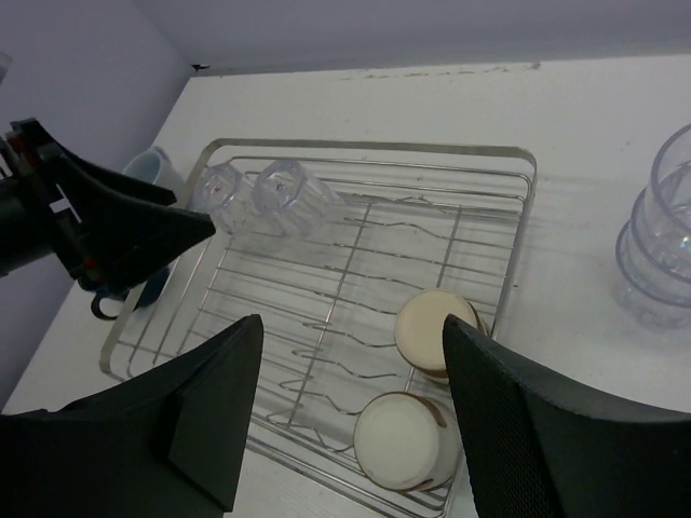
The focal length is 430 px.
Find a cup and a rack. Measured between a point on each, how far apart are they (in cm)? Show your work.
Cup: pixel (406, 436), depth ≈ 29.9 cm
Rack: pixel (437, 216), depth ≈ 48.7 cm
Gap in the image plane ≈ 18.7 cm
Depth gap = 48.7 − 29.9 = 18.8 cm
Distance = √(gap in the image plane² + depth gap²) = √(18.7² + 18.8²) = 26.5 cm
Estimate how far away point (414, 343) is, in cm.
32.7
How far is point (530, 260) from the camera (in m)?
0.42
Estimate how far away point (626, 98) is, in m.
0.45
